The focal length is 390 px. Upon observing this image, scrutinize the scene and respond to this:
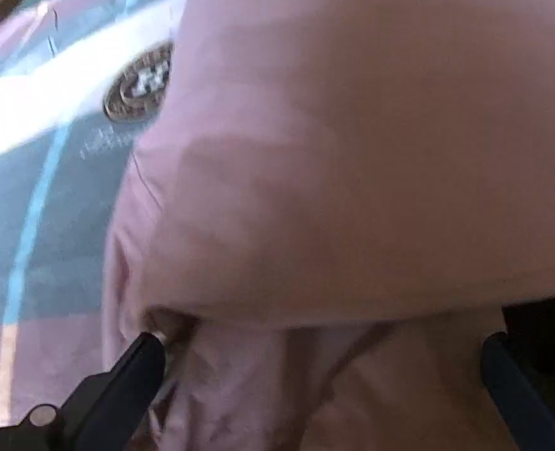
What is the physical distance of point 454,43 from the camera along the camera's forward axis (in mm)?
92

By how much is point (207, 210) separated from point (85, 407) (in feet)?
0.204

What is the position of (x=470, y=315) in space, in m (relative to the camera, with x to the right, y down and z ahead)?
(0.058, 0.027, 0.104)

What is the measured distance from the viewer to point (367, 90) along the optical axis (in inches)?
3.85

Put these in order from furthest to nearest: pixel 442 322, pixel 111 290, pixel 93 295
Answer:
pixel 93 295 → pixel 111 290 → pixel 442 322

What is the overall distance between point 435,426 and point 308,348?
4.2 cm

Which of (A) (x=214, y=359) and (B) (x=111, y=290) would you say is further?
(B) (x=111, y=290)

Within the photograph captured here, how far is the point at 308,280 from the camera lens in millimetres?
95

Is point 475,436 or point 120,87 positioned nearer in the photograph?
point 475,436

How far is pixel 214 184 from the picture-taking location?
11.2cm

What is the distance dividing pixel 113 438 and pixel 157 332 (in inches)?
1.51

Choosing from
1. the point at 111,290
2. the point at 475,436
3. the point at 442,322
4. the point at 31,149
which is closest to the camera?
the point at 475,436

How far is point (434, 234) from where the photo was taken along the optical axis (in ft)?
0.284

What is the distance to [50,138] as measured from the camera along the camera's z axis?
0.807 feet

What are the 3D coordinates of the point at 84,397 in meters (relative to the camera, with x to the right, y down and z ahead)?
(-0.045, 0.039, 0.075)

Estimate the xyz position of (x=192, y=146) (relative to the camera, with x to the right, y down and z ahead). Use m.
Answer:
(-0.028, -0.026, 0.124)

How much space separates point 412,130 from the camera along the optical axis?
0.299 ft

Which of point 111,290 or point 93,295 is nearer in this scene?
point 111,290

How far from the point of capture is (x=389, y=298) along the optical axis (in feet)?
0.296

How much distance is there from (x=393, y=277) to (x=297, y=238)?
0.026m

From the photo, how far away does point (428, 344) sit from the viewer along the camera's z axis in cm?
10.2

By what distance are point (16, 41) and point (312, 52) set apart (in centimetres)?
51.7

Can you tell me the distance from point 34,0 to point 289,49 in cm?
69.3
